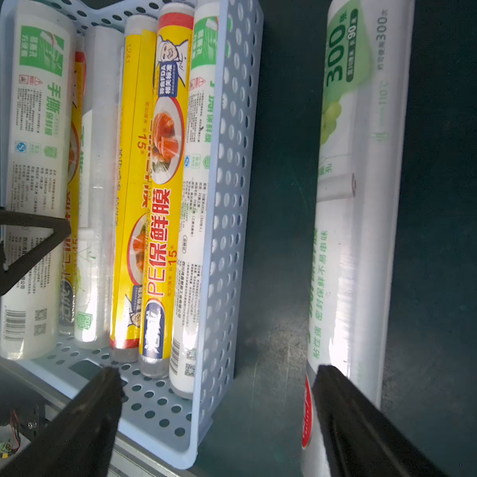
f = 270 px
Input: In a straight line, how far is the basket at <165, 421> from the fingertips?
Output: Approximately 150 millimeters.
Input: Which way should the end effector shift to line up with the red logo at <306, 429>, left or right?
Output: Right.
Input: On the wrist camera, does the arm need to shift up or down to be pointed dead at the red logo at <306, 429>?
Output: Down.
